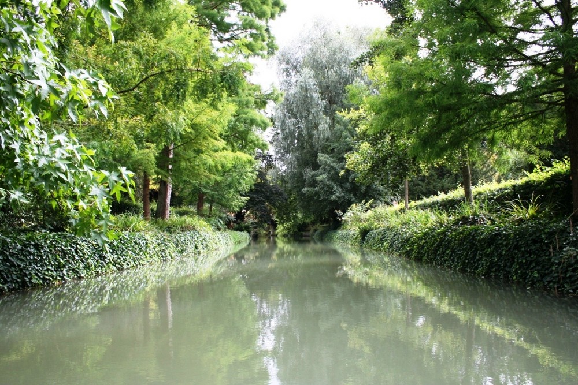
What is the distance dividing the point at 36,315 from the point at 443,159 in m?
9.54

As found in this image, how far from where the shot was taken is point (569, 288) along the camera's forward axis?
6070mm

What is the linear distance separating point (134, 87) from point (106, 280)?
4375 millimetres

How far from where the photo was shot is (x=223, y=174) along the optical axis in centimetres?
2208

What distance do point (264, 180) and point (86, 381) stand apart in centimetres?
3207

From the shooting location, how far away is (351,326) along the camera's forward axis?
4711 mm

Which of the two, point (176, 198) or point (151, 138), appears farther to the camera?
point (176, 198)

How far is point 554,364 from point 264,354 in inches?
95.7

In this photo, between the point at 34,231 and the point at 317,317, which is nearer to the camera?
the point at 317,317

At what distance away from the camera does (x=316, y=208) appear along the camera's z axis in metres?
28.9

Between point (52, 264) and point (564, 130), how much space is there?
10.4 m

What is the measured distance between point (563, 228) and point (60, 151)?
22.8 feet

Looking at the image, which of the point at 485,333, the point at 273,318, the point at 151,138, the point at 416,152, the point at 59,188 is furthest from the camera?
the point at 151,138

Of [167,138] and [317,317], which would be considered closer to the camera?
[317,317]

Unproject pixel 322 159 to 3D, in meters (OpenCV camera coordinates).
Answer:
(2.10, -2.08, 25.75)

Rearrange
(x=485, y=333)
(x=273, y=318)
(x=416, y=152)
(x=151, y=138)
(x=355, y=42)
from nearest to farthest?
(x=485, y=333), (x=273, y=318), (x=416, y=152), (x=151, y=138), (x=355, y=42)

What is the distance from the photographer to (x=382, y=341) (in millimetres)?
4105

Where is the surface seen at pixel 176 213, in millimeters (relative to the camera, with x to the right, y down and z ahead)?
(-6834, 1265, 25219)

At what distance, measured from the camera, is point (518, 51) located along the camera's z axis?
6.29m

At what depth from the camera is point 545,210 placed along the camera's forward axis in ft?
25.1

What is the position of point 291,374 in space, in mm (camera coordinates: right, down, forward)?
(16, 1462, 3332)

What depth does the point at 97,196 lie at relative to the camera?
3.01 metres

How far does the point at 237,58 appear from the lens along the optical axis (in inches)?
316
